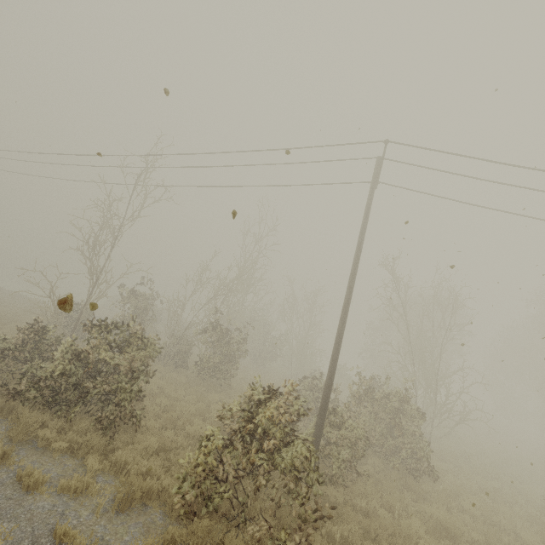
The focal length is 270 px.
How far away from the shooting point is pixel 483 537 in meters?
7.95

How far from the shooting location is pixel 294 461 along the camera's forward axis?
595cm

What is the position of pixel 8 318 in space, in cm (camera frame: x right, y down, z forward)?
(-1797, 315, 1852)

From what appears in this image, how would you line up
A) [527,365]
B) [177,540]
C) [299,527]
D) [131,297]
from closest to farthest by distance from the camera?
[177,540], [299,527], [131,297], [527,365]

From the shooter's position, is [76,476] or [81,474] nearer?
[76,476]

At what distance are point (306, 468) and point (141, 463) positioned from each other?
4546mm

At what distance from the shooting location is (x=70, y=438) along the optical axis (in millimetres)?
7176

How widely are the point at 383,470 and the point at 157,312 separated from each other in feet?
78.9

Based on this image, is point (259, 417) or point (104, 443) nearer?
point (259, 417)

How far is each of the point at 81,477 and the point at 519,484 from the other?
20583 millimetres

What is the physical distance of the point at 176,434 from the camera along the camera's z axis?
9.08 metres

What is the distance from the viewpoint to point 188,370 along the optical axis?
1775 centimetres

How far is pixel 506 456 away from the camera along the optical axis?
61.9 ft

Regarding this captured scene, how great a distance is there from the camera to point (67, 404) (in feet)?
28.8

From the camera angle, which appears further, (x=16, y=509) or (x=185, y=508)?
(x=185, y=508)

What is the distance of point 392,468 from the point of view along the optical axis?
1112 cm

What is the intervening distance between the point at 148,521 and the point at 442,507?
30.7 ft

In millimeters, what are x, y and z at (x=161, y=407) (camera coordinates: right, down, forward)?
(-4591, 5576, 11258)

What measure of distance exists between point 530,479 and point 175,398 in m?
19.9

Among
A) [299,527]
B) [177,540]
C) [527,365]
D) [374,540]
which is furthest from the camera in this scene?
[527,365]

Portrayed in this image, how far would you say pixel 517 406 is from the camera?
34938 millimetres
